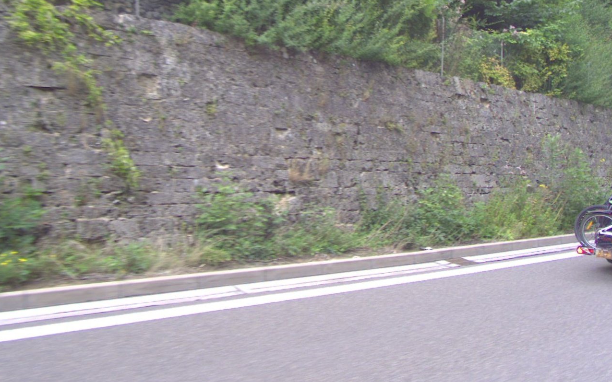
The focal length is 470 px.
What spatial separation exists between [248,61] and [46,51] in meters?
3.37

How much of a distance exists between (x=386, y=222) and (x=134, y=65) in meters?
5.24

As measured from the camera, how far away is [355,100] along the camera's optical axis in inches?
388

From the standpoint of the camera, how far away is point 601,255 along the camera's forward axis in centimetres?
625

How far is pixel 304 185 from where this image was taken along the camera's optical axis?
8.60 metres

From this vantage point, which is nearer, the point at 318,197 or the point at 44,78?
the point at 44,78

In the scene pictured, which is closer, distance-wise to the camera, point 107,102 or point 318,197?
point 107,102

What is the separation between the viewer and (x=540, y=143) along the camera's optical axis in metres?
14.1

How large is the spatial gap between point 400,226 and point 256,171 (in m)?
2.95

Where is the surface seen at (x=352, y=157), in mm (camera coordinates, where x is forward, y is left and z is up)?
(9466, -911, 635)

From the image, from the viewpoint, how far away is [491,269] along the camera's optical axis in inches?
309

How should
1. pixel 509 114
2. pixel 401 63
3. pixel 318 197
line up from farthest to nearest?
pixel 509 114 > pixel 401 63 > pixel 318 197

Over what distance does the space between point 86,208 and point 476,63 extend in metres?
11.2

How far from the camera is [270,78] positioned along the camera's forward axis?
8.71 m

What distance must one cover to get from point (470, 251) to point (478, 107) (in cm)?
472

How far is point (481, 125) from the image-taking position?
12.4m

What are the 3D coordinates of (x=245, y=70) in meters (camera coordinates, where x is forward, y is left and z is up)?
(8.39, 1.11, 2.09)

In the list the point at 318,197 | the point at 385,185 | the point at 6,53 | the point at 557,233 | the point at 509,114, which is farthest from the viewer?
the point at 509,114

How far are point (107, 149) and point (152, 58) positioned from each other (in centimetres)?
168

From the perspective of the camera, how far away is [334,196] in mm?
8929

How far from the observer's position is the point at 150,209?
6823mm

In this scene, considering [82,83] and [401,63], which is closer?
[82,83]

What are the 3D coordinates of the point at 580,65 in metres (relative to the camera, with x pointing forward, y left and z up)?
(16.24, -8.98, 4.00)
